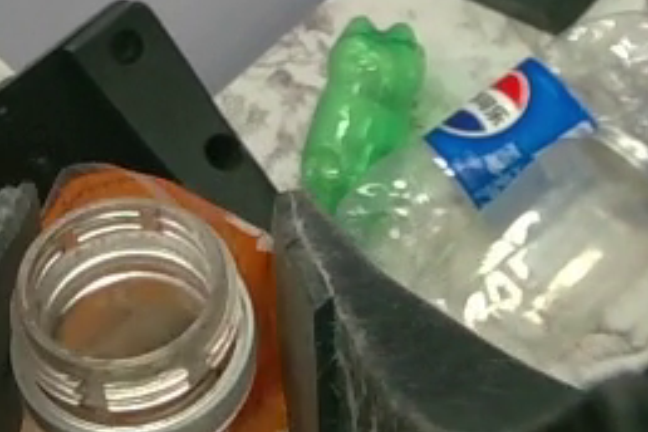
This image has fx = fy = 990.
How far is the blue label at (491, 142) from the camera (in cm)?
52.3
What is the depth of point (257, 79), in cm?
76.7
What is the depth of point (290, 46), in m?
0.768
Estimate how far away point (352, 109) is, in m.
0.595
